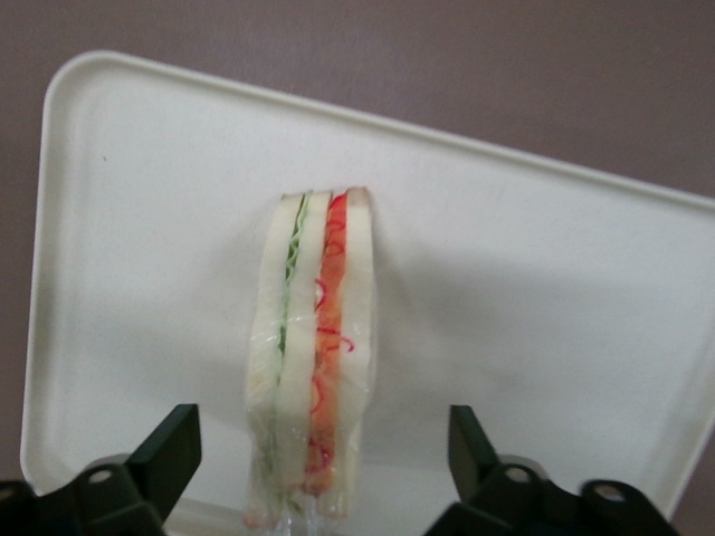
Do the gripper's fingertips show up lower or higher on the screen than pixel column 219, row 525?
higher

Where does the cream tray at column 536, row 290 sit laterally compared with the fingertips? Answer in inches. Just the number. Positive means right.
+4

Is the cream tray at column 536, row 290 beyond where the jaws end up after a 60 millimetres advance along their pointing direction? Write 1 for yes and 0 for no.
1

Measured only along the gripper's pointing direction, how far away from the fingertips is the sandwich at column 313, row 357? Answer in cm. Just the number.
1

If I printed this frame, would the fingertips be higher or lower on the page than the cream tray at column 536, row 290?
lower

